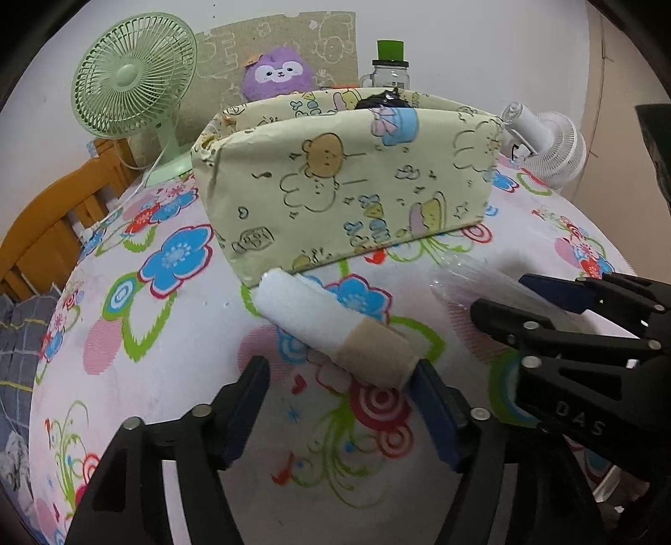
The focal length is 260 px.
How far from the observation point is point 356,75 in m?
0.439

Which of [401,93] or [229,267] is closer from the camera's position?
[229,267]

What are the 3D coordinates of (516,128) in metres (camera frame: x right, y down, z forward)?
(0.481, -0.446, 0.465)

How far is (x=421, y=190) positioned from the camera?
0.143 metres

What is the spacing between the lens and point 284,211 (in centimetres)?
12.5

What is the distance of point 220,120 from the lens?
0.539ft

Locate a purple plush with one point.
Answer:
(279, 73)

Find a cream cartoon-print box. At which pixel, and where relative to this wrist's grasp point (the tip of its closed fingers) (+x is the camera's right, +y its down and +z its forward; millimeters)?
[344, 185], offset (3, -91, -4)

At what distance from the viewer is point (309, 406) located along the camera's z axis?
0.116 m

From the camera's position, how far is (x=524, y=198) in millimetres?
233

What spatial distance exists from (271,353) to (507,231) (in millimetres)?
218

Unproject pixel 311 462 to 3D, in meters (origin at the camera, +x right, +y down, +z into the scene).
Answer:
(-0.012, 0.077, 0.098)

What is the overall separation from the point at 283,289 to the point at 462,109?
191 millimetres

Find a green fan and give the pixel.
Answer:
(130, 80)

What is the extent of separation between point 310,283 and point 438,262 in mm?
91

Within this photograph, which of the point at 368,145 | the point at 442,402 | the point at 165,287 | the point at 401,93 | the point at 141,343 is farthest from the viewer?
the point at 401,93

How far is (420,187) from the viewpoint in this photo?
0.462ft

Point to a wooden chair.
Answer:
(46,227)

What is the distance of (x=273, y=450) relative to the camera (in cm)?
10.2

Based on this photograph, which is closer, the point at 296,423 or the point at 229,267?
the point at 296,423

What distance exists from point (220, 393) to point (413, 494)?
9.3 centimetres
